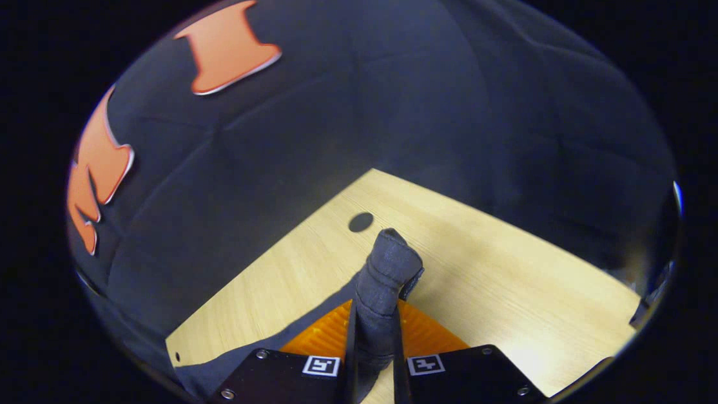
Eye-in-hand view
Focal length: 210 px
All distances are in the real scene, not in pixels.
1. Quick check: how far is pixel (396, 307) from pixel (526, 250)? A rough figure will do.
0.24 m
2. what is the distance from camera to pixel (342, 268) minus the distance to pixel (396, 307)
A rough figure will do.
0.22 m
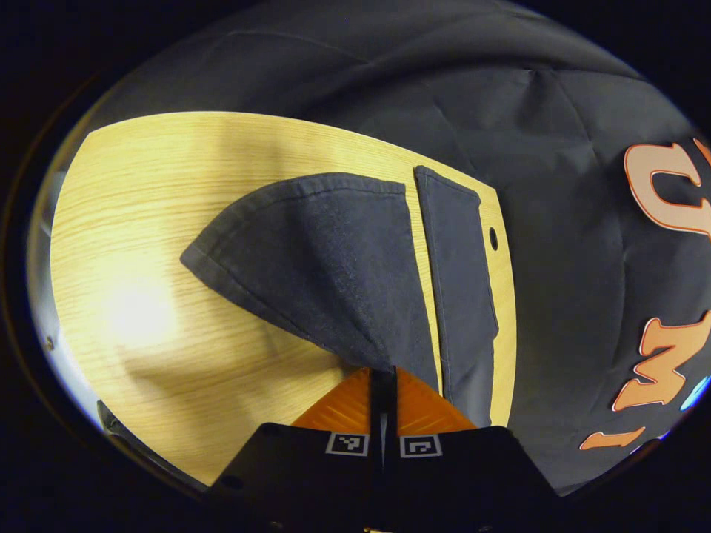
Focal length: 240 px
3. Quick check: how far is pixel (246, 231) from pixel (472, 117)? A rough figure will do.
0.75 m
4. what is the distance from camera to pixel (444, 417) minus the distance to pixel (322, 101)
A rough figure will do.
-0.52 m
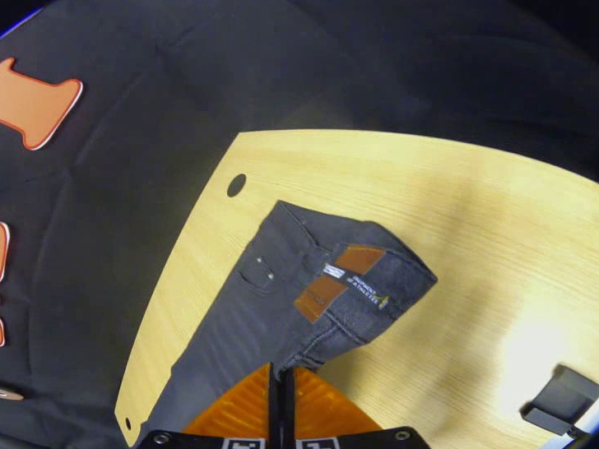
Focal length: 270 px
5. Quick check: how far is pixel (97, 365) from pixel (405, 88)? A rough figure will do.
1.15 m
